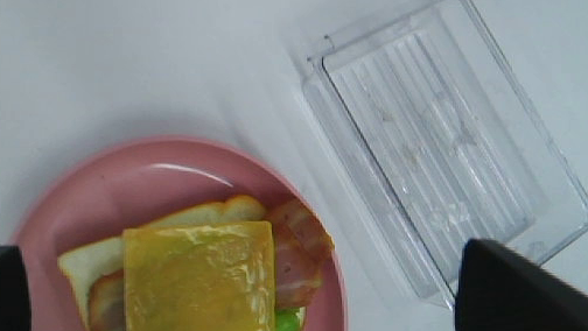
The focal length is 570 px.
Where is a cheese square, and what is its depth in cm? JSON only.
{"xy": [198, 280], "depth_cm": 33.4}
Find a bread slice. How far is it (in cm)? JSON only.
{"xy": [86, 262], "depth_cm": 33.3}
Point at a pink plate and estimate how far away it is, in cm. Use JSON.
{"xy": [139, 181], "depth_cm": 36.4}
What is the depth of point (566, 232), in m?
0.402
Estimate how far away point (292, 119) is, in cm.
41.2
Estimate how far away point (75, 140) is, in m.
0.369
